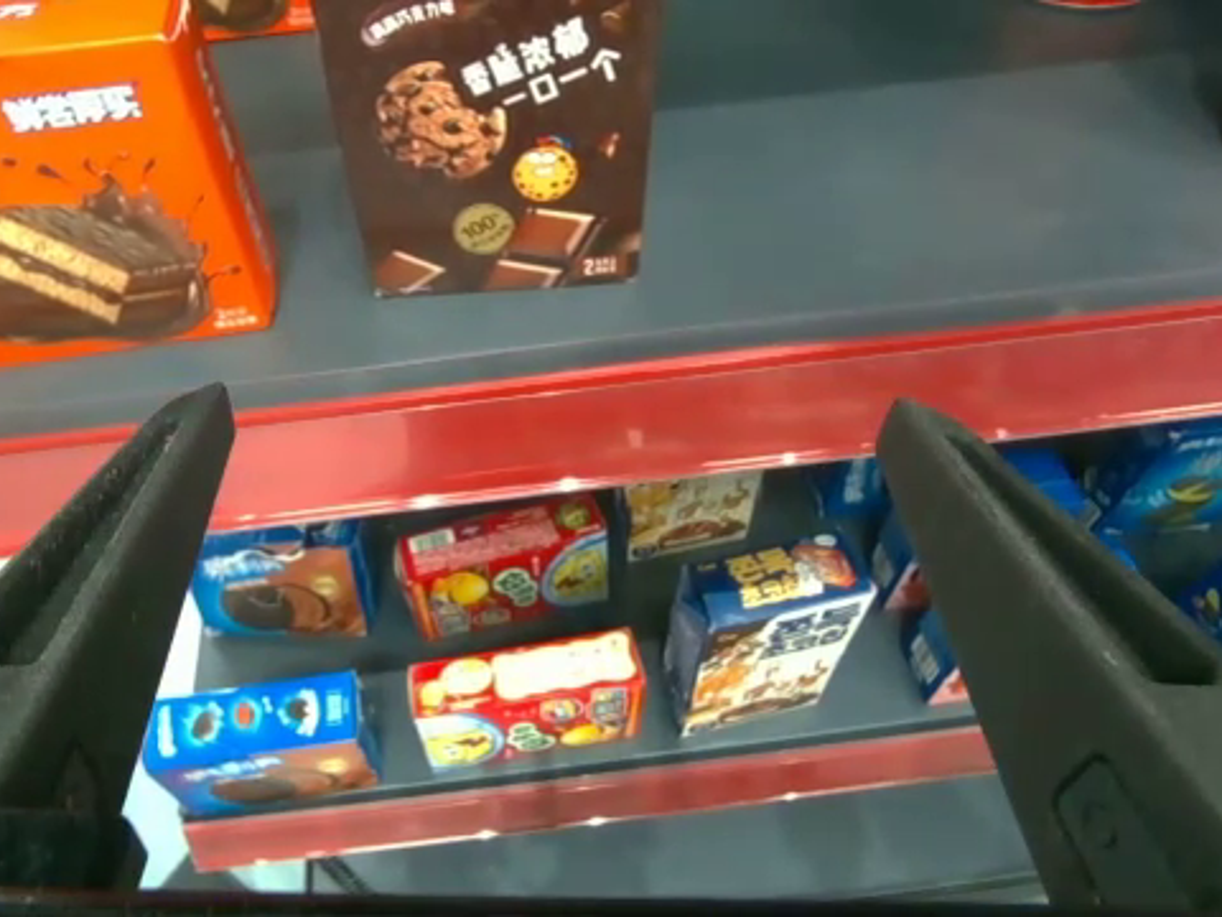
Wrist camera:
distance from camera to the orange box seen at (520, 701)? Round it. -> 19 in
wondering how long the orange box seen at (520, 701) is
Round it. -> 5 in
What's the as-the-crow-flies distance from the orange box seen at (520, 701) to the brown box seen at (492, 90)? Round it. -> 14 in
If I'm looking through this camera, how far away is the brown box seen at (492, 90)? Round it. -> 8 in
